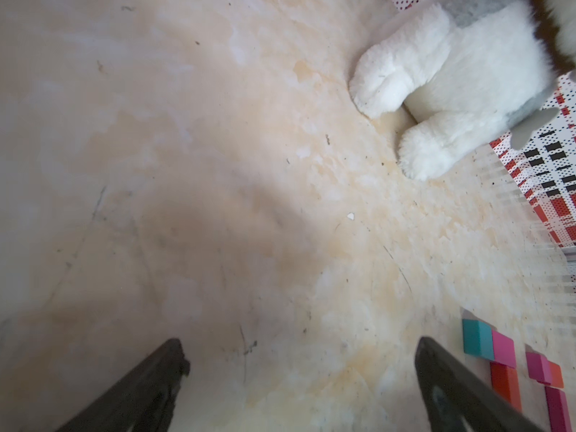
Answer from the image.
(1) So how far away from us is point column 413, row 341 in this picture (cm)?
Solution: 19.2 centimetres
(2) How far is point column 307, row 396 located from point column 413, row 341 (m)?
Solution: 0.108 metres
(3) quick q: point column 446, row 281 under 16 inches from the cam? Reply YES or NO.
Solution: YES
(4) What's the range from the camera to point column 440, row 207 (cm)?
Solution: 26.9 centimetres
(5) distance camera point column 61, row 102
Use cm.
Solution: 10.1 centimetres
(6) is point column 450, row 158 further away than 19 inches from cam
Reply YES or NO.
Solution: NO
